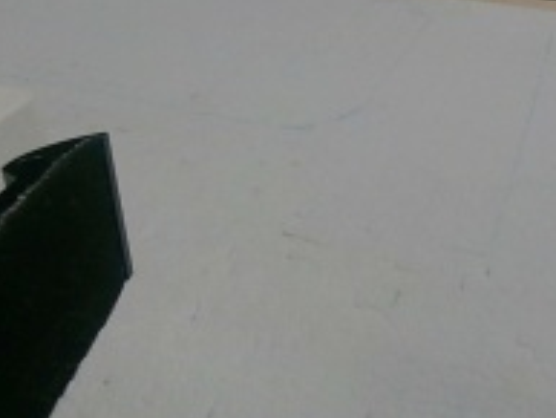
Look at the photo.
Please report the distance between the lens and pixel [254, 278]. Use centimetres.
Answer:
Maybe 19.3cm.
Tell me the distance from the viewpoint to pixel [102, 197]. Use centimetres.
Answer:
Roughly 9.2cm from the viewpoint.
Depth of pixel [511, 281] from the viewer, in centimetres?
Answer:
Close to 18.3cm.
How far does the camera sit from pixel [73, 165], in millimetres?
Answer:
84mm, roughly.
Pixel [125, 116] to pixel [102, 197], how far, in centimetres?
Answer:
Straight line: 19.9cm.
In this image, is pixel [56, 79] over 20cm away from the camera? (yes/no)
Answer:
Yes
